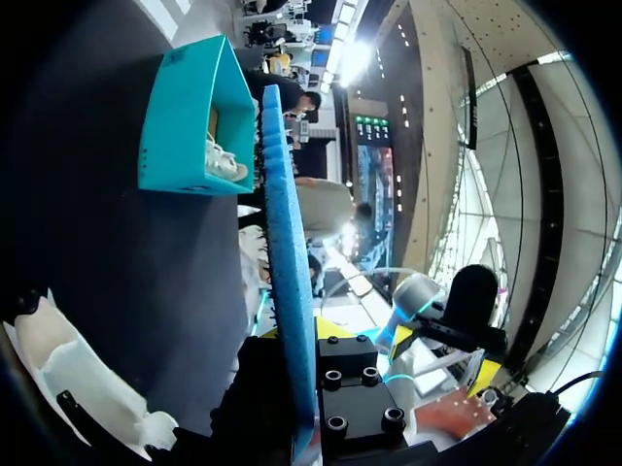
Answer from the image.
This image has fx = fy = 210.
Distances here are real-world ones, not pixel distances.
Measured point to point, the spot at (398,125) and the spot at (171,304) are 7.30 meters apart.
The picture puts the spot at (438,388) at a depth of 1.87 meters.
The spot at (438,388) lies at a distance from the spot at (393,111) of about 7.53 meters.
The distance from the camera to the spot at (393,111) is 5.61 meters.
